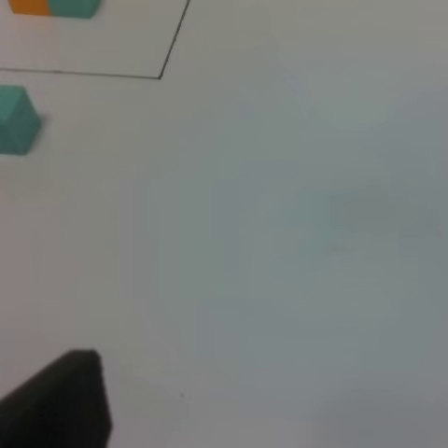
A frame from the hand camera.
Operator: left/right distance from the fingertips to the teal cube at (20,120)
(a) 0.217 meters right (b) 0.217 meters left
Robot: b
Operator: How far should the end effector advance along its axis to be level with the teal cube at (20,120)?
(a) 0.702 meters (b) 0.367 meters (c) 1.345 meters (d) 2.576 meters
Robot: b
